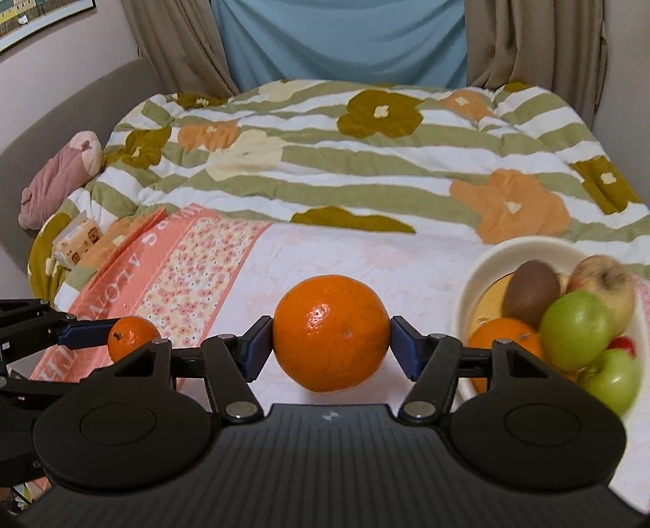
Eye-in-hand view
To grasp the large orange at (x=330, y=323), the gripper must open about 52 millimetres.
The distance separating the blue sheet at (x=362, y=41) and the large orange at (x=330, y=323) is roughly 1418 millimetres.
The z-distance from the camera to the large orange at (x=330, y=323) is 123 millimetres.
